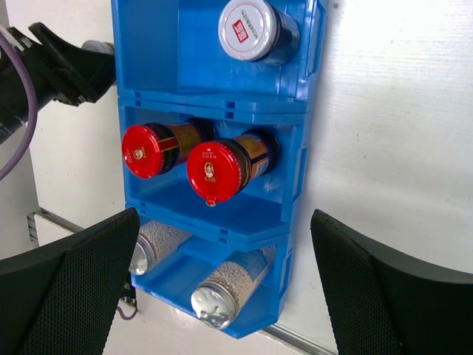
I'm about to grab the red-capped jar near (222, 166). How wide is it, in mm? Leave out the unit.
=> 58
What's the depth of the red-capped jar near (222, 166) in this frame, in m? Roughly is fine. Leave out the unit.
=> 0.29
